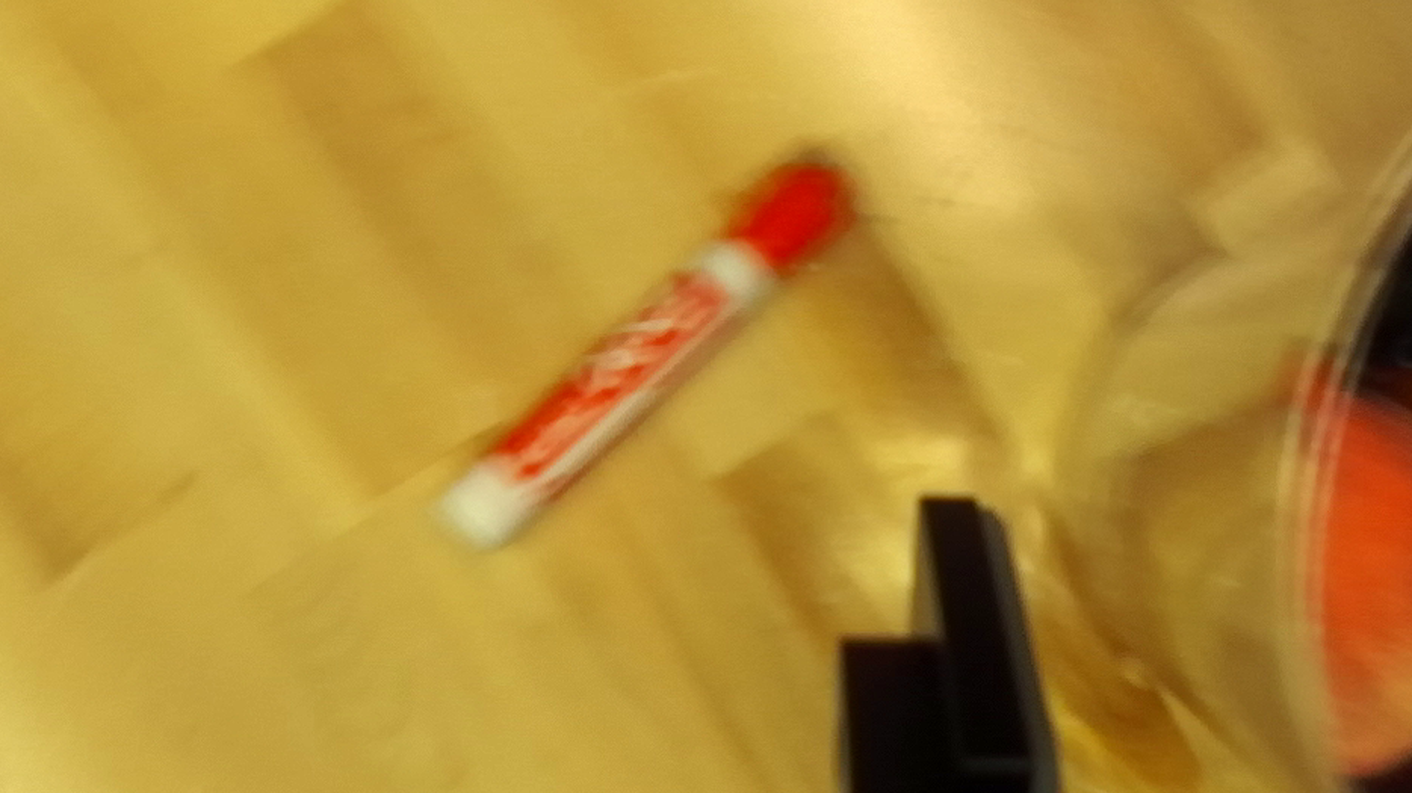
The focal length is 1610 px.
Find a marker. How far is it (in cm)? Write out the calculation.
Pixel: (795, 213)
Edge pixels: (458, 534), (838, 171)
Span in the image = √((838 - 458)² + (534 - 171)²) = 526 px
Physical span ≈ 12.0 cm
Distance from the camera = focal length · physical span / span in the image = 1610 · 12.0 / 526 = 36.7 cm
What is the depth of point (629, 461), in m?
0.383
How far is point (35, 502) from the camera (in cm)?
36.1
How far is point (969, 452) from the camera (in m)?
0.397
